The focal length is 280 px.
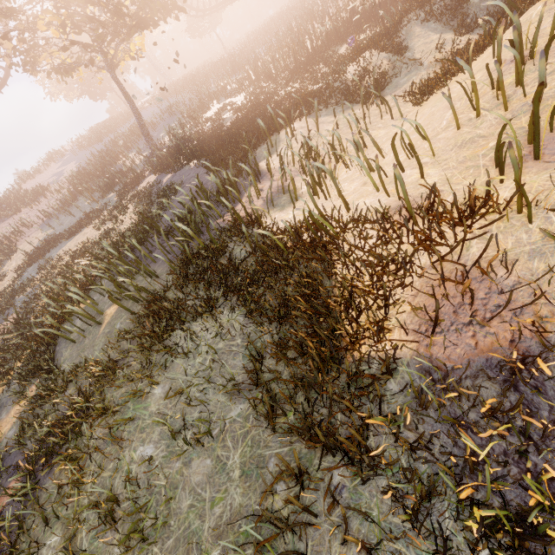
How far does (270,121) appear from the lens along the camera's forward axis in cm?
1318

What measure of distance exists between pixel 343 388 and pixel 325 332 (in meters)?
0.69

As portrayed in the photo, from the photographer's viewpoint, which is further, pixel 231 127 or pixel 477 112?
pixel 231 127

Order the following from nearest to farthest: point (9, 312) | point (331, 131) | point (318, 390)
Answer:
point (318, 390) → point (331, 131) → point (9, 312)

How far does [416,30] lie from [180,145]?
542 inches

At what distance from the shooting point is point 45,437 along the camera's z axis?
18.0 feet

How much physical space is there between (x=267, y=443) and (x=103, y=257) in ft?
37.7

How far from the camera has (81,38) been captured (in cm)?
3869

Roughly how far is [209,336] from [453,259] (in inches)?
162

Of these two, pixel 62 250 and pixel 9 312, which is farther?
pixel 62 250

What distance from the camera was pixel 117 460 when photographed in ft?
13.7

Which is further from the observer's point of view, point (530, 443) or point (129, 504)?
point (129, 504)

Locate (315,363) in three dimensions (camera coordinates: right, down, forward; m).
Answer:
(0.53, 1.22, 3.92)

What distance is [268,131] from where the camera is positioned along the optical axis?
455 inches

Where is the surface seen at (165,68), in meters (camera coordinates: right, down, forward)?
(-23.14, -42.98, 57.19)

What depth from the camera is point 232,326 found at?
5.31m

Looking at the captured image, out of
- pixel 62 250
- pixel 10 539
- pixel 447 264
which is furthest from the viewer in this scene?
pixel 62 250

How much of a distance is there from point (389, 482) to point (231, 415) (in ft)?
8.07

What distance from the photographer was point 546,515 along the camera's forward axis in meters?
2.04

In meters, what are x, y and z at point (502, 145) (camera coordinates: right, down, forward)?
(2.68, -1.57, 3.30)

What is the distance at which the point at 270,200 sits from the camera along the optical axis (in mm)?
8055

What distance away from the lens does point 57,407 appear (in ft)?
19.7

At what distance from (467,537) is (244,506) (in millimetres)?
2130
